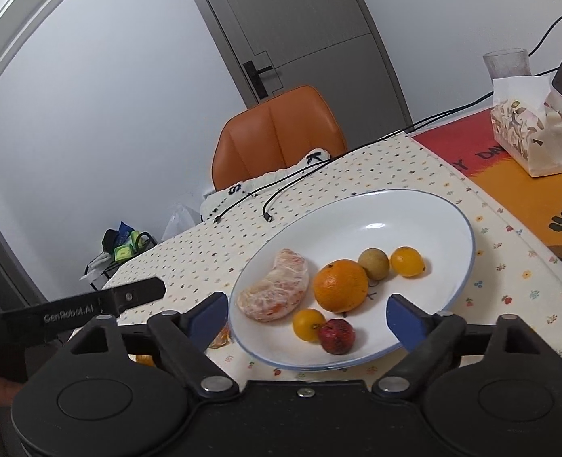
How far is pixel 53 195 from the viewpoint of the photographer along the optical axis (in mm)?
1841

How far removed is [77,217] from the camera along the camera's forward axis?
1927 millimetres

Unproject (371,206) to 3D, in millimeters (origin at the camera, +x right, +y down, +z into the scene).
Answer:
(91, -22, 296)

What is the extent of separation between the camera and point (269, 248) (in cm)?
31.1

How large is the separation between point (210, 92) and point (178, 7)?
601 millimetres

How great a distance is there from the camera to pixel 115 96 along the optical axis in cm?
157.3

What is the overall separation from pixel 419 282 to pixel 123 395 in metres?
0.215

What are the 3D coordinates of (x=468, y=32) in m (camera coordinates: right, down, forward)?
(0.603, -0.651, 0.691)

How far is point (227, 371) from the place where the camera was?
0.236 m

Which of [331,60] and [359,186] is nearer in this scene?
[359,186]

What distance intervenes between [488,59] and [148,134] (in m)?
1.822

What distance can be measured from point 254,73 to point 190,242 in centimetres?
133.7

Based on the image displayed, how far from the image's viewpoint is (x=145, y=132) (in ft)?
5.542

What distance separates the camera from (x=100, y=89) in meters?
1.544

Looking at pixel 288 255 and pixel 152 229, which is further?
pixel 152 229

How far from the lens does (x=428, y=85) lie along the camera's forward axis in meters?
1.198

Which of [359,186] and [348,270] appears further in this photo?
[359,186]

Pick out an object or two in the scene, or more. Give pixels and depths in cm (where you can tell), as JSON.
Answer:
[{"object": "tissue box", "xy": [536, 136], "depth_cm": 21.9}, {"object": "white plate", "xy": [439, 217], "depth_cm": 22.9}, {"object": "red fruit", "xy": [337, 336], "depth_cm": 18.7}, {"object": "brown longan", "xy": [373, 263], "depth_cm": 23.0}, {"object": "glass", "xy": [506, 63]}]
